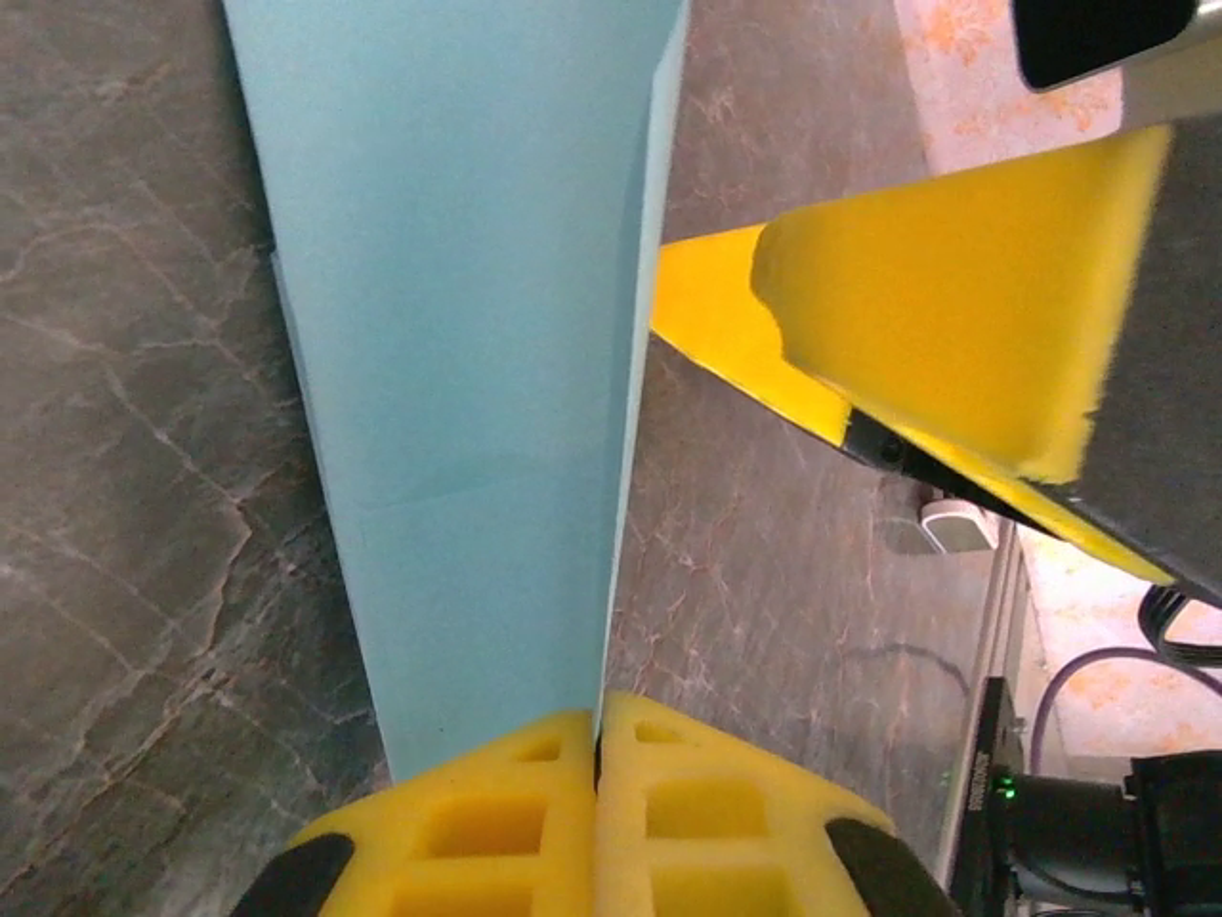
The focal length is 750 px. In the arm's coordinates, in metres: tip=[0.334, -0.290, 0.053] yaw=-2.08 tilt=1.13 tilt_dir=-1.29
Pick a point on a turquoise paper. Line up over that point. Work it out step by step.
Turquoise paper: pixel (464, 153)
Going straight down, the gripper lands at: (411, 723)
Offset right in the picture ≈ -0.008 m, ignoring height (the point only appears right of the landing spot because of the viewpoint)
Offset up in the picture ≈ 0.090 m
Picture right, in the arm's axes = (cos(yaw), sin(yaw)) = (cos(-2.08), sin(-2.08)) = (-0.487, -0.873)
Picture up, in the arm's axes = (-sin(yaw), cos(yaw)) = (0.873, -0.487)
Move = offset right × picture right + offset up × picture up = -0.008 × (-0.487, -0.873) + 0.090 × (0.873, -0.487) = (0.082, -0.037) m
Goal = tip + move = (0.334, -0.290) + (0.082, -0.037) = (0.416, -0.327) m
Distance to move = √(0.082² + (-0.037)²) = 0.090 m
Lined up before the move (within 0.02 m)? 0.090 ≥ 0.02, so no
